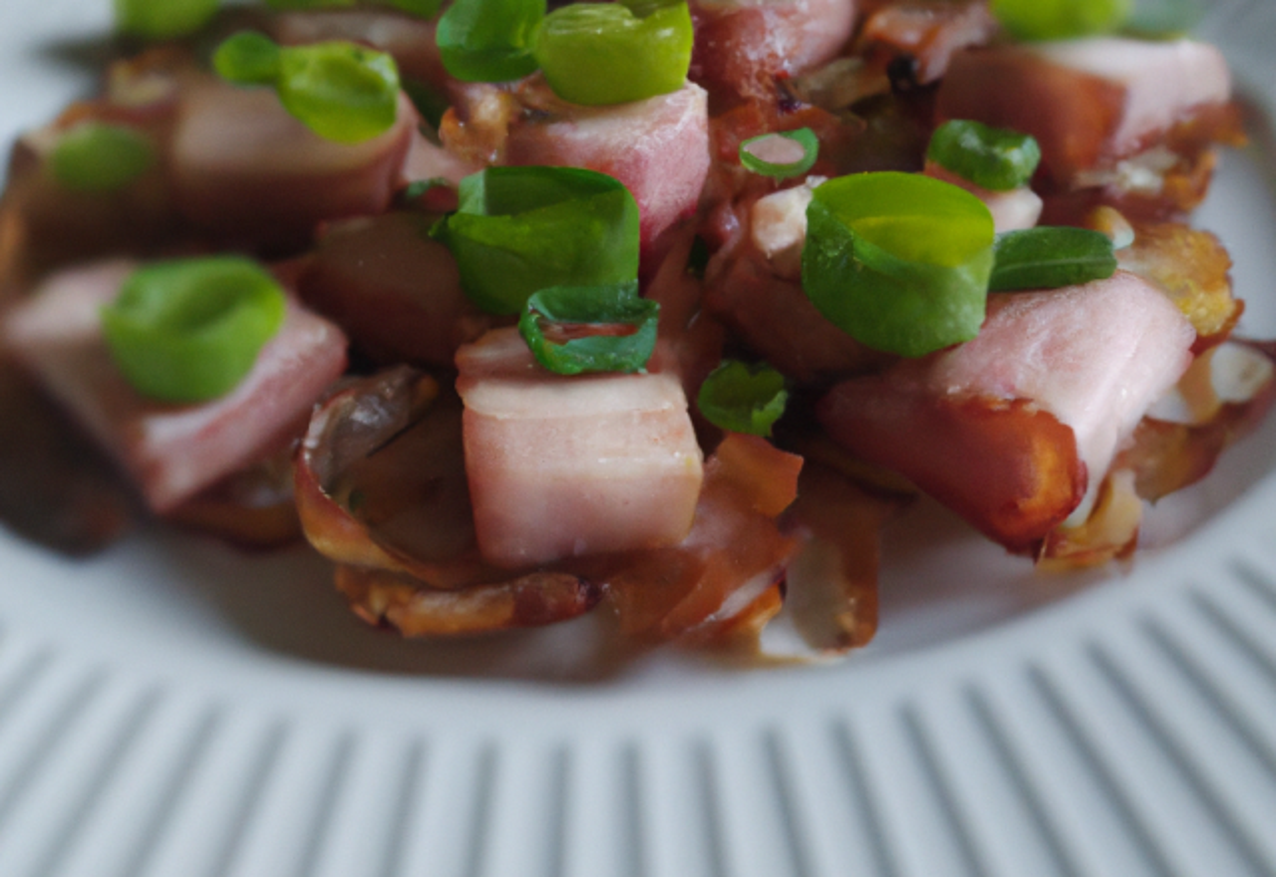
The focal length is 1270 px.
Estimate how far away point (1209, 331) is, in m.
0.097
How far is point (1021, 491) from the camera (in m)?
0.086
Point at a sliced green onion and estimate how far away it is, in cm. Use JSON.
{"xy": [541, 234], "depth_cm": 8.8}
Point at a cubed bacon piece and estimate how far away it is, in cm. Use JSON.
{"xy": [1023, 403], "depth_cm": 8.6}
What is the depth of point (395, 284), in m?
0.098
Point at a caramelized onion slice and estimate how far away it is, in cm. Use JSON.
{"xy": [465, 602], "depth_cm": 8.6}
